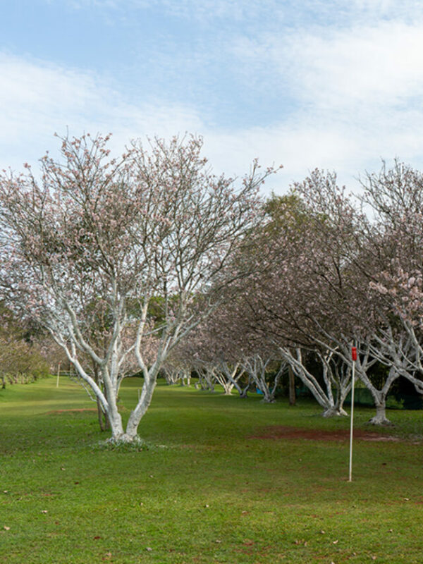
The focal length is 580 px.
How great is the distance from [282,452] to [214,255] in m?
6.41

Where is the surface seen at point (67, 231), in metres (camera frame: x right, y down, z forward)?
(-4.20, -1.47, 16.88)

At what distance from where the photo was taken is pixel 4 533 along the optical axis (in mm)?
8289

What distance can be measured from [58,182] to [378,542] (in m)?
12.7

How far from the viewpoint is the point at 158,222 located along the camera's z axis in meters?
16.9

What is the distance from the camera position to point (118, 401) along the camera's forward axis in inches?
1704

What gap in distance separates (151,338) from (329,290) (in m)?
20.8

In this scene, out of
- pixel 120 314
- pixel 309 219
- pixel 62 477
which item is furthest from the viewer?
pixel 309 219

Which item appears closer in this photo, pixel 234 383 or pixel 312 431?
pixel 312 431

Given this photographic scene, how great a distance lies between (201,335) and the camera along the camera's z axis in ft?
148

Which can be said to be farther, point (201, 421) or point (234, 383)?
point (234, 383)

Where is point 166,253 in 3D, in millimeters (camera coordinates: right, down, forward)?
(-1398, -878, 17797)

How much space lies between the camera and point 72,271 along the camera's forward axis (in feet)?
57.6

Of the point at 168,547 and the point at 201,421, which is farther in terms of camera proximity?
the point at 201,421

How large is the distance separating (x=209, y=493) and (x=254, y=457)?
5053 millimetres

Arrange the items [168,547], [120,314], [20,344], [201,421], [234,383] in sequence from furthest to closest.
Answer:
[234,383]
[20,344]
[201,421]
[120,314]
[168,547]

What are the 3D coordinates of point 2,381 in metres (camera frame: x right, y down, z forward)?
(-20.58, 9.75, 57.00)

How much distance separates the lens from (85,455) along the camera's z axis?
1627cm

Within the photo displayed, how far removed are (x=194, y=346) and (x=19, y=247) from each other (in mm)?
33840

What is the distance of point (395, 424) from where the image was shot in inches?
1033

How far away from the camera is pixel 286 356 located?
30.3m

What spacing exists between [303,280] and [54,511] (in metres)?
14.3

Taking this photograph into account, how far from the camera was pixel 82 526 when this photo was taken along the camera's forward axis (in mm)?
8766
